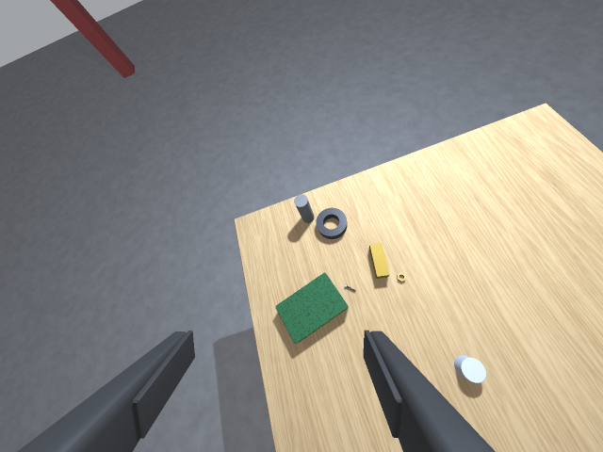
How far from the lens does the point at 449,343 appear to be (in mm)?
347

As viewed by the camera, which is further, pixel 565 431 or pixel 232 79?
pixel 232 79

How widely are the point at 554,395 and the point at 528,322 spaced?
0.293 ft

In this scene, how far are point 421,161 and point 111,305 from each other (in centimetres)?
178.4

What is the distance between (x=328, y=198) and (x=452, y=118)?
136.4 centimetres

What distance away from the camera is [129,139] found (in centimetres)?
196.1

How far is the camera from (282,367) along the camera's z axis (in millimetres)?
382

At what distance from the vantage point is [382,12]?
1.887 meters

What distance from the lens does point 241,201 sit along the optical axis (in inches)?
57.65

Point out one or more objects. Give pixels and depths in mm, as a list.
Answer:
- sponge [311, 308]: 379 mm
- block [379, 261]: 390 mm
- cylinder [304, 208]: 413 mm

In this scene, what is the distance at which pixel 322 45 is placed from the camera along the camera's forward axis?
1.888 metres

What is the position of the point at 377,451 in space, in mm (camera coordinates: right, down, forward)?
(107, 318, 318)

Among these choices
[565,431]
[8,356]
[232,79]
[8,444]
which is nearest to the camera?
[565,431]

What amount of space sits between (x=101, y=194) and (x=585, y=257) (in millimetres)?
2484

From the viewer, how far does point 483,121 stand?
1.315 meters

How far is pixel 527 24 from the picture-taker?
1517 millimetres

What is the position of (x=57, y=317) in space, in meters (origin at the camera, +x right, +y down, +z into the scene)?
(-1.544, 0.580, 1.426)

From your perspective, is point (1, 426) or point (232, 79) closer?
point (1, 426)
